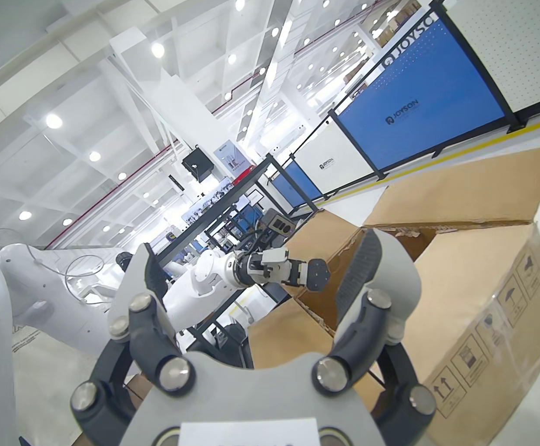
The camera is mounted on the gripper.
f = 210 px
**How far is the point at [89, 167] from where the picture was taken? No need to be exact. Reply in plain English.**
The camera depth at the point at [89, 167] is 3.9 m.

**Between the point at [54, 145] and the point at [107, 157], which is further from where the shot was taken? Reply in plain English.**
Between the point at [54, 145] and the point at [107, 157], the one that lies farther from the camera is the point at [107, 157].

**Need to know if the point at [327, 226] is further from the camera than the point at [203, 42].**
no

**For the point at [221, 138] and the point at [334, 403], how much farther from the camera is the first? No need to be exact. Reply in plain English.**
With the point at [334, 403] set to zero depth, the point at [221, 138] sits at 3.4 m.

